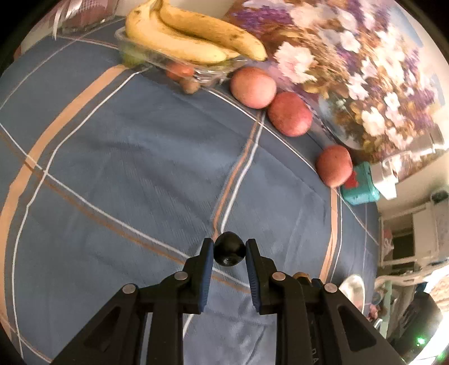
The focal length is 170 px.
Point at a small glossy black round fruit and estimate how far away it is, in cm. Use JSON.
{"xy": [229, 250], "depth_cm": 12.3}
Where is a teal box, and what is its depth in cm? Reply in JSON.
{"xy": [359, 189], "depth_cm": 31.1}
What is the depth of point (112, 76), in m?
0.160
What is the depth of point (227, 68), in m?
0.183
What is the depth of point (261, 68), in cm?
25.1
